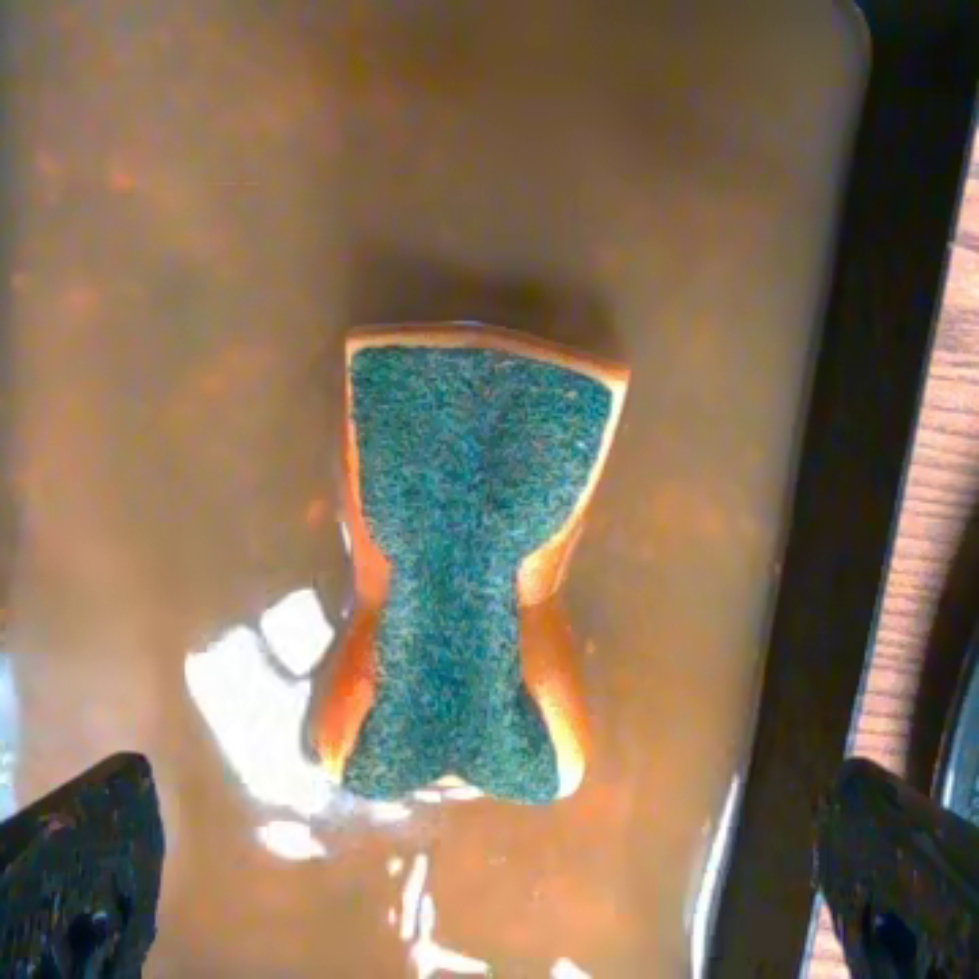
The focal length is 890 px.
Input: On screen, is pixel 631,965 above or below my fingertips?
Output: below
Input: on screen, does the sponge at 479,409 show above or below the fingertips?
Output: above
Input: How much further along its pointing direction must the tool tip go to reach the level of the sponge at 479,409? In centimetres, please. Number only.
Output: 8.0
